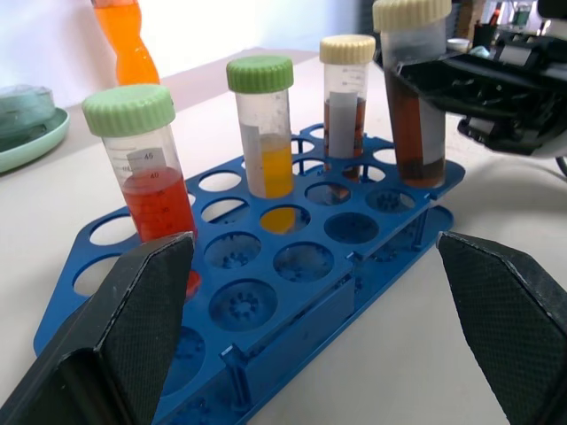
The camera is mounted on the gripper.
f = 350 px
Measured across, the green cap at <125, 111> comes to three centimetres.
Seen from the camera, the green cap at <125, 111> lies at a depth of fourteen centimetres.
